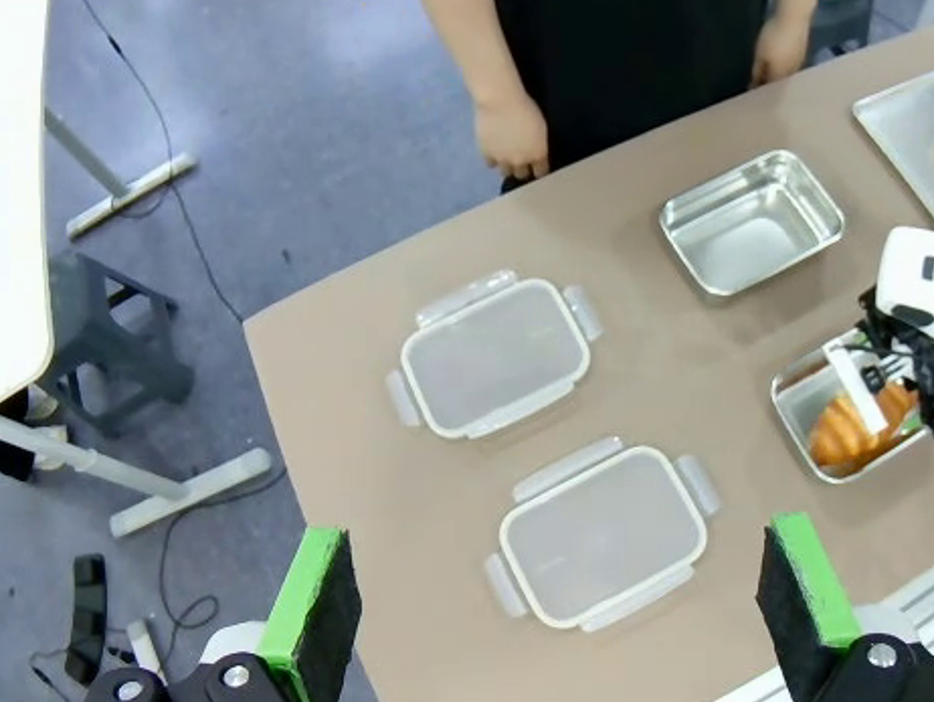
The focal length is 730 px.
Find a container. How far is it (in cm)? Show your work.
Pixel: (746, 225)
Opposite edges: (681, 258), (822, 187)
Apparent span = sqrt((822 - 681)**2 + (258 - 187)**2) = 158 px
Actual span ~ 18.2 cm
Depth = focal length * actual span / apparent span = 730 * 18.2 / 158 = 84.1 cm
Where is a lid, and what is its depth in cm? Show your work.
Pixel: (615, 529)
Opposite edges: (519, 583), (686, 492)
Apparent span = sqrt((686 - 519)**2 + (583 - 492)**2) = 190 px
Actual span ~ 19.0 cm
Depth = focal length * actual span / apparent span = 730 * 19.0 / 190 = 73.0 cm
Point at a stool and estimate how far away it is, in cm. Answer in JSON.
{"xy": [89, 336], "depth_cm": 142.1}
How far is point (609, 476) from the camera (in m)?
0.730
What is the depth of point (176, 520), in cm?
165.0
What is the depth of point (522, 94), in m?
0.784
